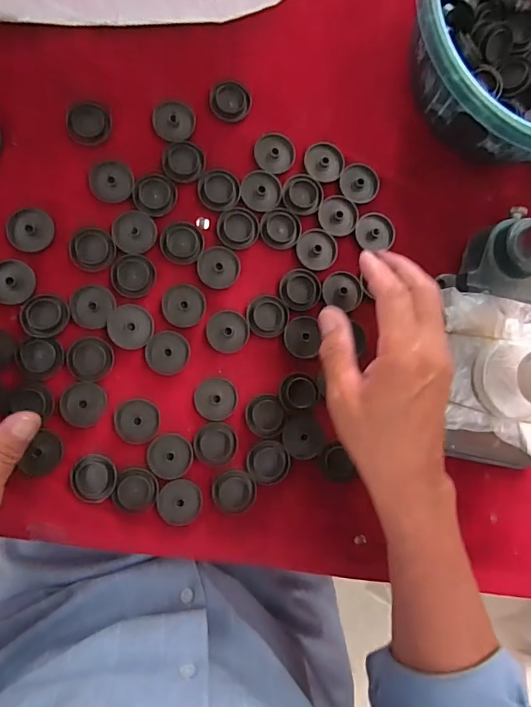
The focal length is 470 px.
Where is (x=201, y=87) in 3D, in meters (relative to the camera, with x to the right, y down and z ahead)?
(-0.052, -0.215, 0.372)

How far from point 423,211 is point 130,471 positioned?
12.50 inches

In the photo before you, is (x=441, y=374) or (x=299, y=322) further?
(x=299, y=322)

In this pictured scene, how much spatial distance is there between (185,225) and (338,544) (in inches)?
11.12

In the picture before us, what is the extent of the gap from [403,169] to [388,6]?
14.5 centimetres

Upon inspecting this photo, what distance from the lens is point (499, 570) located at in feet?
1.26

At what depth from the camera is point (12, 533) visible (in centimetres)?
33.2

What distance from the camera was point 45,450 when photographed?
338mm

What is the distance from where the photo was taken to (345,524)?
0.38 meters

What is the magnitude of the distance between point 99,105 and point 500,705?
0.49 metres

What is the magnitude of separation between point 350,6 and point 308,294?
9.99 inches

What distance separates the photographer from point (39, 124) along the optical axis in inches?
13.86

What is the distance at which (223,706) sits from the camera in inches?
11.41

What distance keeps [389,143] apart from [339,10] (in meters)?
0.12

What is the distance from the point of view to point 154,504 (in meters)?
0.35

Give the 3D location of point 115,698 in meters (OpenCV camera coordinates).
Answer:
(-0.092, 0.212, 0.289)

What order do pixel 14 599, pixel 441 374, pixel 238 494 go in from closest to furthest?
1. pixel 441 374
2. pixel 238 494
3. pixel 14 599

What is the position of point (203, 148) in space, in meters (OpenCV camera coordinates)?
(-0.050, -0.164, 0.370)

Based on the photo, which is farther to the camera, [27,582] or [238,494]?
[27,582]

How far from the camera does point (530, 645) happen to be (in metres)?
0.59

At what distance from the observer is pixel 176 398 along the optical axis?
0.36 m

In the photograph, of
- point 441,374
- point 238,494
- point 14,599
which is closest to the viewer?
point 441,374

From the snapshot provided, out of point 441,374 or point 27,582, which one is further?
point 27,582
